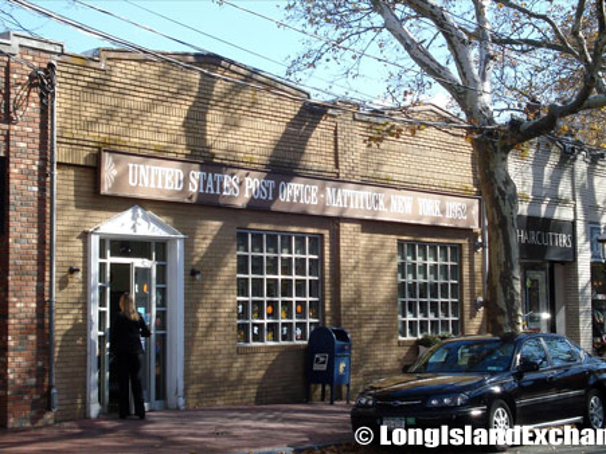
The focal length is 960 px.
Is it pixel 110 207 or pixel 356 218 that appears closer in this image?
pixel 110 207

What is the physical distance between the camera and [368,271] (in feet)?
60.6

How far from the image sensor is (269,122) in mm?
16997

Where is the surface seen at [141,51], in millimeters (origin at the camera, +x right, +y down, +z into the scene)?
(-2266, -2464, 13473)

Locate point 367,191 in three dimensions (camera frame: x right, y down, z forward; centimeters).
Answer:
(124, -68, 1843)

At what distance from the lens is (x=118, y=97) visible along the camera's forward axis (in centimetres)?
1465

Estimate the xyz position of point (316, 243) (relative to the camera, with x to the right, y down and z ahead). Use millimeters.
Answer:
(249, 311, 17767)

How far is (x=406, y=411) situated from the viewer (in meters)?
11.1

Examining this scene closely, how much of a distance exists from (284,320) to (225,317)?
146 cm

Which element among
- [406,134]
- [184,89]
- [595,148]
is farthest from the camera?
[595,148]

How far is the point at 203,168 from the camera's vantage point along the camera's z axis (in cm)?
1563

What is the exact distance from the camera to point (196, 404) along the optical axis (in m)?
15.3

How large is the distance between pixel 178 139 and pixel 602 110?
14537 millimetres

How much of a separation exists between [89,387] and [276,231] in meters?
4.62

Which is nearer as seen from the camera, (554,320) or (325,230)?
(325,230)

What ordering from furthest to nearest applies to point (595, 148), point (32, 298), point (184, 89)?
point (595, 148) → point (184, 89) → point (32, 298)

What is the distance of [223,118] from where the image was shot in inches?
638

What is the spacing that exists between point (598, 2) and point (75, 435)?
988cm

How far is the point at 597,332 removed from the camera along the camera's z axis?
25.0m

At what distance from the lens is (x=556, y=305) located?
2419cm

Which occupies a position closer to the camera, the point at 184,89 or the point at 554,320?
the point at 184,89

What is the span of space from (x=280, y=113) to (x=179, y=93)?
2.33 metres

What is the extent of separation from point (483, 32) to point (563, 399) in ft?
24.2
